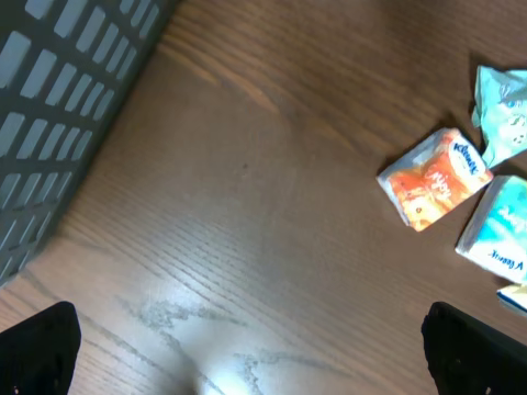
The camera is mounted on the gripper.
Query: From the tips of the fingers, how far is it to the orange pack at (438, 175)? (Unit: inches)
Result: 9
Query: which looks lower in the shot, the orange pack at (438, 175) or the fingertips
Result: the fingertips
